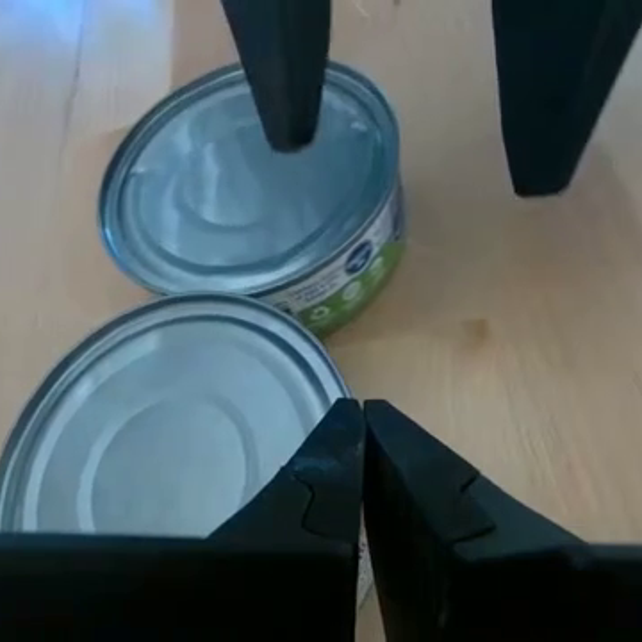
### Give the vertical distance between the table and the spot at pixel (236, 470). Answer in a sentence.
It's 25 millimetres up.

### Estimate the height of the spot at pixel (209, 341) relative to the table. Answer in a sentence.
It's 31 millimetres up.

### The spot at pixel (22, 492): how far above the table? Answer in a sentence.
It's 31 millimetres up.

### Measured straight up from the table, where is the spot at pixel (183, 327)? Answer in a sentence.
Its height is 33 millimetres.

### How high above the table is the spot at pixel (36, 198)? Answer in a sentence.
It's 0 millimetres up.

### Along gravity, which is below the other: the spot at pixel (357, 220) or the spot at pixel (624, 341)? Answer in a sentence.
The spot at pixel (624, 341) is lower.

